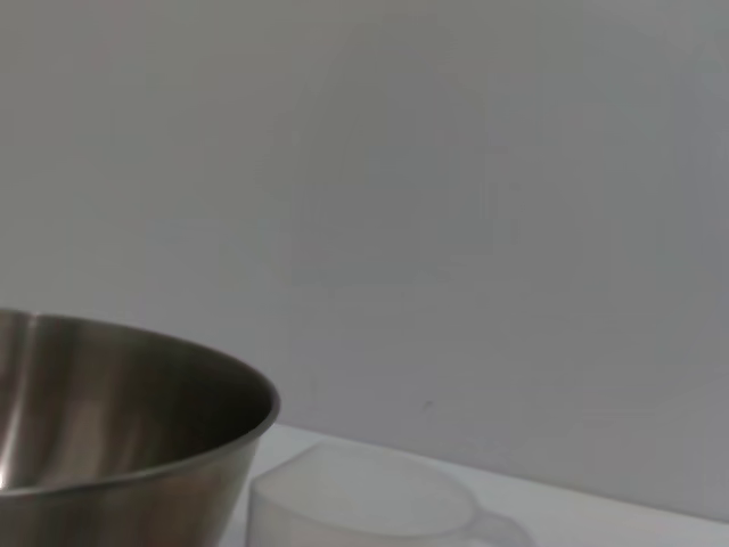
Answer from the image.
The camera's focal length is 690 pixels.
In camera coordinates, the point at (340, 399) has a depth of 50.7 centimetres.
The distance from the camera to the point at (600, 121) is 44.2 centimetres.
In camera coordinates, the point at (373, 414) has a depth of 50.3 centimetres.
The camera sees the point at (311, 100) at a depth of 47.8 centimetres.
